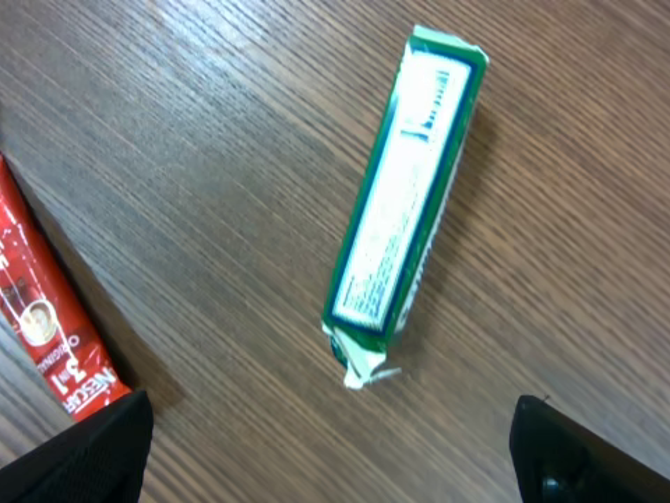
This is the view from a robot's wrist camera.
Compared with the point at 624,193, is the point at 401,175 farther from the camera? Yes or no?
No.
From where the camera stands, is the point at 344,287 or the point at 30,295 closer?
The point at 344,287.
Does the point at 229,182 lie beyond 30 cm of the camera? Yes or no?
No.
